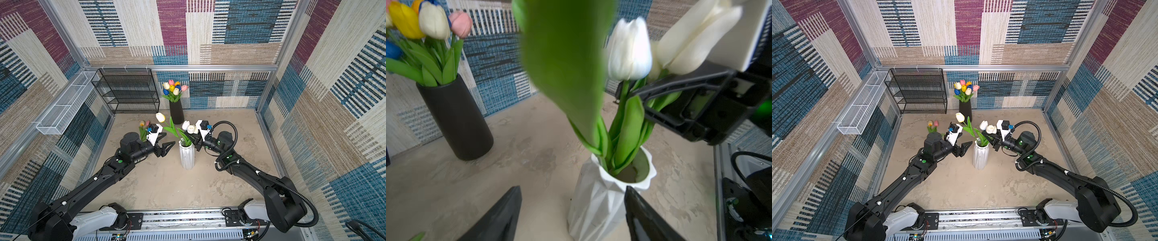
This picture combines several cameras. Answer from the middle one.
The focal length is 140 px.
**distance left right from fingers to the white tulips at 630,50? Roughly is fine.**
Right by 4 cm.

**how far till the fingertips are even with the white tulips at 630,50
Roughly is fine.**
4 cm.

